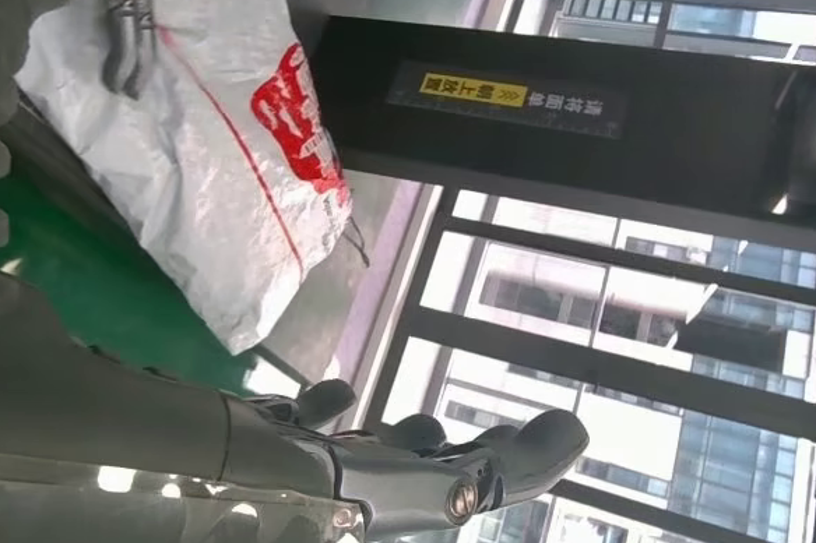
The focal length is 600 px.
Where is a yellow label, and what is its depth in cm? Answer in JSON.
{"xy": [440, 84], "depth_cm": 52.3}
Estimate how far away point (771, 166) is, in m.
0.44
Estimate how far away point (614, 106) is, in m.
0.48
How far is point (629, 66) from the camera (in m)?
0.49
